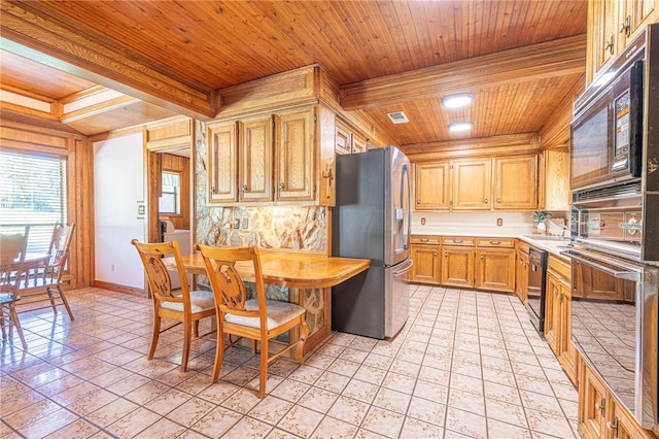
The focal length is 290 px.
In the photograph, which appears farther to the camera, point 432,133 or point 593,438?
point 432,133

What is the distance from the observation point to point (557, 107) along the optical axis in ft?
11.5

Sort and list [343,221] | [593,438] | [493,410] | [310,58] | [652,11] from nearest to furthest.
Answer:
[652,11] < [593,438] < [493,410] < [310,58] < [343,221]

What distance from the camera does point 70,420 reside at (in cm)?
174

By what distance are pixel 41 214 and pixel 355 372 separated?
5165mm

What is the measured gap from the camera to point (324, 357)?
254 cm

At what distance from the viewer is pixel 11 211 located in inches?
160

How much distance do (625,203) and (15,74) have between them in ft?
18.0

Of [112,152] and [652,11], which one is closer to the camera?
[652,11]

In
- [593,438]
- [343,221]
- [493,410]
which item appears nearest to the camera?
[593,438]

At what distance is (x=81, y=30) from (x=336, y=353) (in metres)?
3.21

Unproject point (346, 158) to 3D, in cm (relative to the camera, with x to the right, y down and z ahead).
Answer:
(18, -64, 304)

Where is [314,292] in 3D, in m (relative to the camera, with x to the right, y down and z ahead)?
(-0.14, 0.69, 2.77)

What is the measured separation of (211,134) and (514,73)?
3007 mm

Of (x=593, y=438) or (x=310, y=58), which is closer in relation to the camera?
(x=593, y=438)

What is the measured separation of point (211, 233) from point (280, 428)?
2370 mm

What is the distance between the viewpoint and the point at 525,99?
3.28m

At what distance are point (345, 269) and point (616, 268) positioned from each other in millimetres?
1567

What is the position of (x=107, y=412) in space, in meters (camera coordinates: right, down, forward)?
(-1.38, 1.20, 1.80)

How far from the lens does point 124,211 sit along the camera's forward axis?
4.56 m

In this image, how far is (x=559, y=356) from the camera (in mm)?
2438

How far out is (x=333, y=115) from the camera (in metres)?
2.99

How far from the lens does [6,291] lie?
2717 mm
